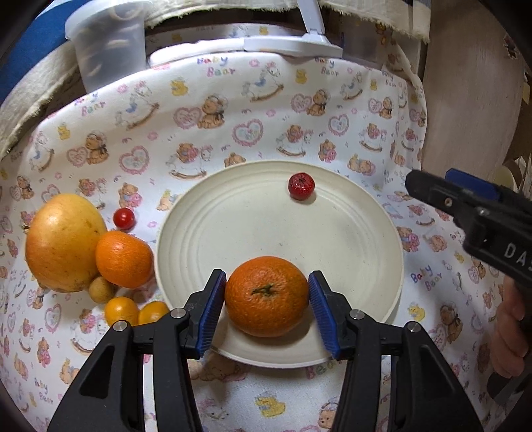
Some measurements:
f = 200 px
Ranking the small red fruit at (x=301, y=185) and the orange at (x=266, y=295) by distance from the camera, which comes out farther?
small red fruit
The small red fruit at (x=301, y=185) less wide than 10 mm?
No.
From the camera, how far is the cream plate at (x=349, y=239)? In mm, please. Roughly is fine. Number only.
170
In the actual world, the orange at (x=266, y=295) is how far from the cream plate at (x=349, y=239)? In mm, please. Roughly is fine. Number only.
105
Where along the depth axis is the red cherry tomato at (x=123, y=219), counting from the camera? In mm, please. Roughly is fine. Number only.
175
